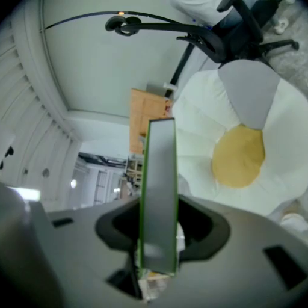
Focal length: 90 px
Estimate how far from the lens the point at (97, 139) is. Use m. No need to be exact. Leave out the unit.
2.3
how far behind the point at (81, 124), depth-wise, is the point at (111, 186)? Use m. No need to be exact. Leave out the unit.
4.5
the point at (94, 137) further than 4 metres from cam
No
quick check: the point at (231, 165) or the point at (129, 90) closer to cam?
point at (231, 165)
